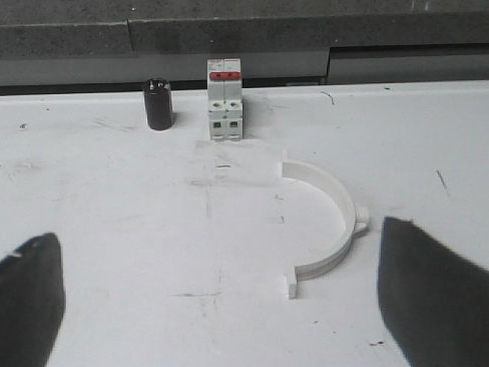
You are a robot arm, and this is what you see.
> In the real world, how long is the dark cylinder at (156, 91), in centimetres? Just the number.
5.6
